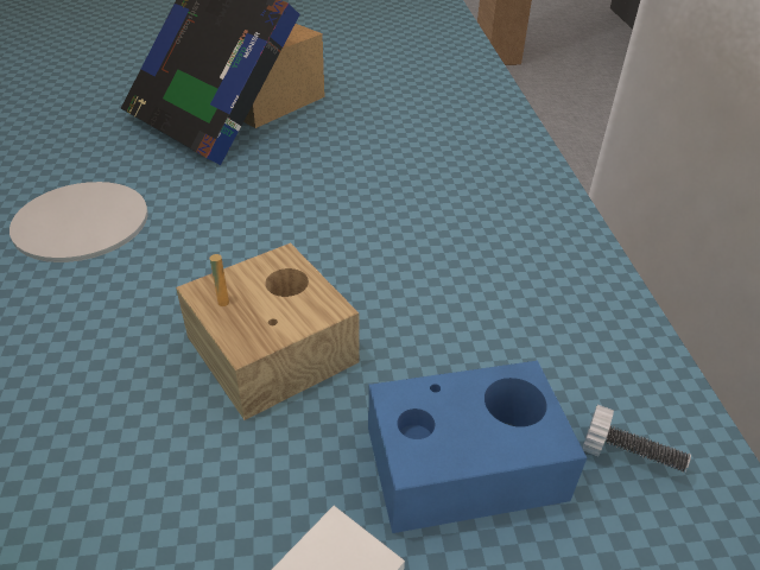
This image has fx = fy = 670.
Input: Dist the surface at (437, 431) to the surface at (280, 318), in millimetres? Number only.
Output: 103
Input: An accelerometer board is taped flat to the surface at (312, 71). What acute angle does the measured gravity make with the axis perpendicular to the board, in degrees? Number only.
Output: 90
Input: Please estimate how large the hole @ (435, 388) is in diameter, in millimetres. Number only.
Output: 5
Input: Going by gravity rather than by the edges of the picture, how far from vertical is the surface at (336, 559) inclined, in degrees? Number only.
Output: 90
